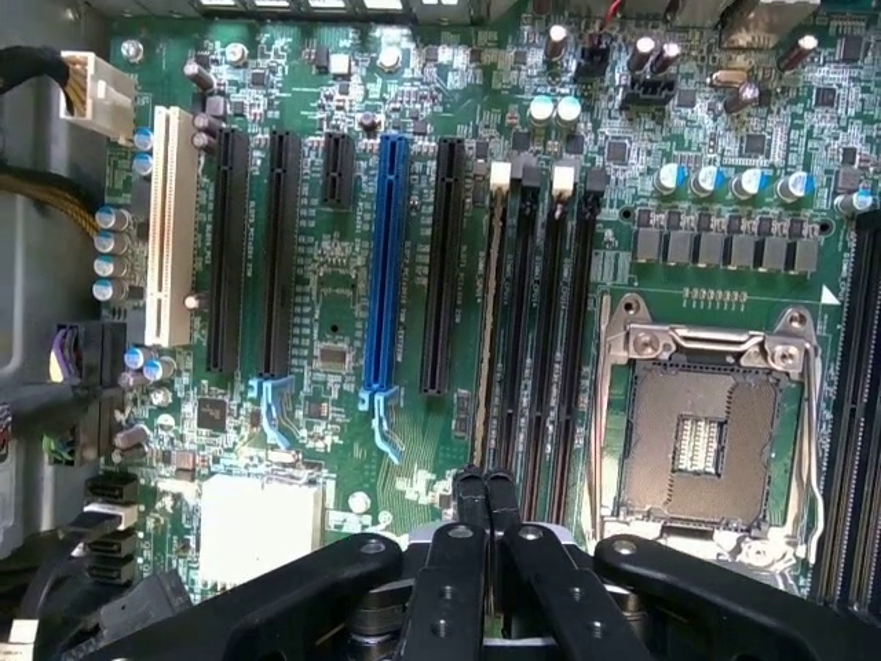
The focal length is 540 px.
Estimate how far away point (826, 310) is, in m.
0.185
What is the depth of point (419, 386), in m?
0.202
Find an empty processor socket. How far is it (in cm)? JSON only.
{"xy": [702, 441], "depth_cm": 19.1}
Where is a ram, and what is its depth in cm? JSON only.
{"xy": [489, 316], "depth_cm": 19.5}
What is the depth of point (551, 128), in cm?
19.2
